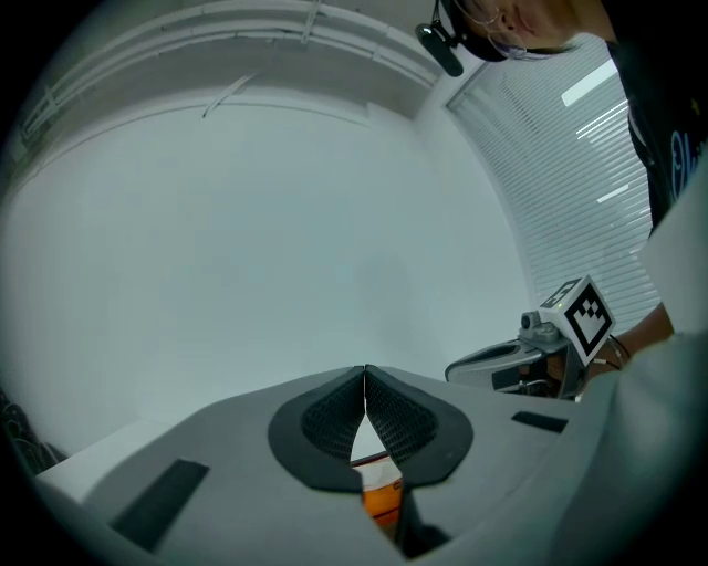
What's the distance to the point at (478, 242) from the camera position? Use m. Round it. Digits only. Answer: 0.73
What's the distance to the point at (414, 344) from the camera position? Use m. Round it. Digits only. Answer: 0.61
What's the distance to the point at (219, 348) from the camera position? Use m. Round it. Digits only. Answer: 0.39
What's the distance to the point at (237, 156) from the camera position? Use m. Round it. Digits only. Answer: 0.51
What's the distance to the point at (237, 305) from the camera position? Use m. Round it. Digits only. Answer: 0.43
